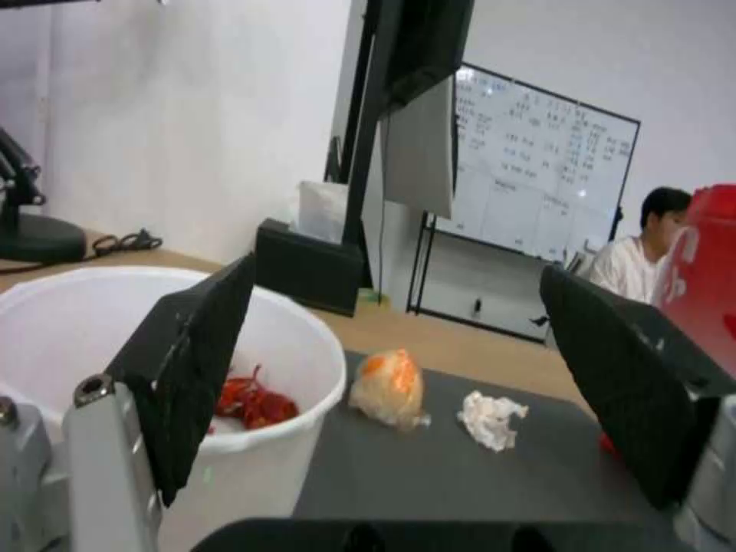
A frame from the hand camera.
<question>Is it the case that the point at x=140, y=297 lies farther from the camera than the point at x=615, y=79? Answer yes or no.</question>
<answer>No</answer>
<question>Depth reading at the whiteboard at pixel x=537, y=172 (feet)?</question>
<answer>9.9</answer>
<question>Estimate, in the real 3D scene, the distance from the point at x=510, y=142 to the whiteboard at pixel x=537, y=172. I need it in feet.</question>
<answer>1.0</answer>
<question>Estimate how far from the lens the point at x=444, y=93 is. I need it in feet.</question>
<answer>5.4</answer>
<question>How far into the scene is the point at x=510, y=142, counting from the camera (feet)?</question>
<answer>9.7</answer>
